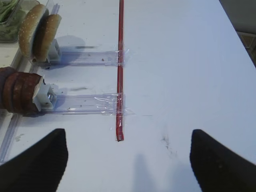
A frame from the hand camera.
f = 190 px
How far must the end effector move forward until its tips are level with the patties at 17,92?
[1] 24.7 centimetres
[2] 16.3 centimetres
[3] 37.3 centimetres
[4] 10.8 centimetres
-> 2
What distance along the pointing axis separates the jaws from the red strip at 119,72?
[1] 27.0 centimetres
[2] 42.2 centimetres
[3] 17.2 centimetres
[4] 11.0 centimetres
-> 1
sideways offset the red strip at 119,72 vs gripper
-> Left 1.6 centimetres.
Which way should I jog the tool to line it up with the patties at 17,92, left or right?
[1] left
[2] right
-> 1
